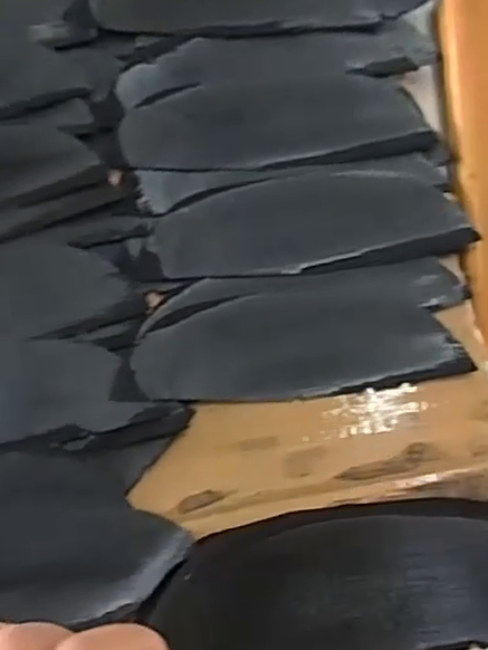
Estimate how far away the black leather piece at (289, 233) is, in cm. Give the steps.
Opposite edges: (146, 245), (460, 206)
Real size ≈ 14.0 cm
Size in the image = √((460 − 146)² + (245 − 206)²) = 316 px
Focal length ≈ 760 px
Depth = focal length × real size ÷ size in the image = 760 × 14.0 ÷ 316 = 33.7 cm
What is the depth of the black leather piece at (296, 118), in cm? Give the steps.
Opposite edges: (119, 137), (423, 114)
Real size ≈ 14.2 cm
Size in the image = √((423 − 119)² + (137 − 114)²) = 305 px
Depth = focal length × real size ÷ size in the image = 760 × 14.2 ÷ 305 = 35.4 cm
